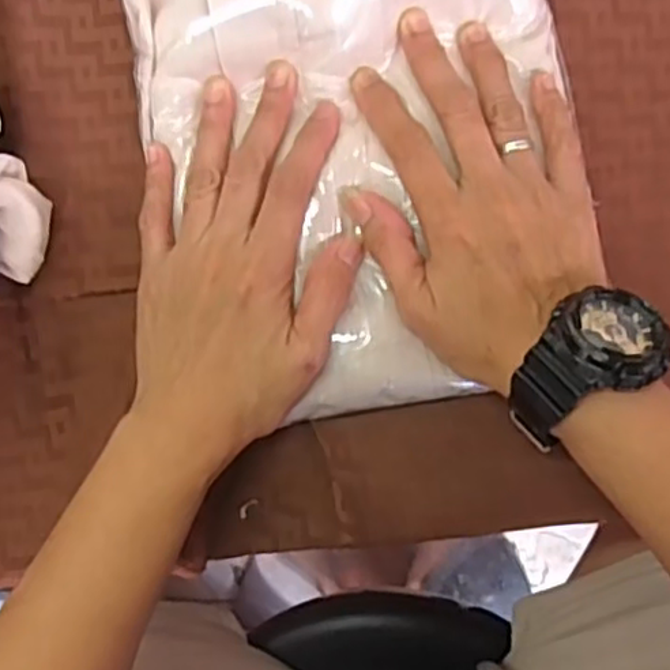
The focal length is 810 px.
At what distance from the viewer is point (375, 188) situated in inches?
15.40

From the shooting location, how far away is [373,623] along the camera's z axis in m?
0.587

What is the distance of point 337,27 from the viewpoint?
0.382 meters

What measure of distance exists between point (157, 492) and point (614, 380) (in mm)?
196

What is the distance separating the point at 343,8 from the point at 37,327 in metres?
0.218

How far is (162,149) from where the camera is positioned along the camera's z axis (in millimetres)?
401

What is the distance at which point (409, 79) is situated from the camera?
0.397 m

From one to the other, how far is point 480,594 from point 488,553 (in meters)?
0.055

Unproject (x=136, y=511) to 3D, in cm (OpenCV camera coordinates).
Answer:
(-8.5, 7.5, 33.8)

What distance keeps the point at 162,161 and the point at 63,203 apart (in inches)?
2.36

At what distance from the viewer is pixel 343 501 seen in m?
0.403

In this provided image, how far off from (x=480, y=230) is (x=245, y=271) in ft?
0.353

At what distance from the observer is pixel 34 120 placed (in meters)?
0.416

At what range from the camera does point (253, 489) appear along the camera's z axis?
405mm

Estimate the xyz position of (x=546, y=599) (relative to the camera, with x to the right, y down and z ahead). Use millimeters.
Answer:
(145, 183, 563)

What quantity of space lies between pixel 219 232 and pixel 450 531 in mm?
188

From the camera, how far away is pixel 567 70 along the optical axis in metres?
0.409

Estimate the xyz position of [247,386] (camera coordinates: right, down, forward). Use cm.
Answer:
(-4.1, 2.3, 36.4)
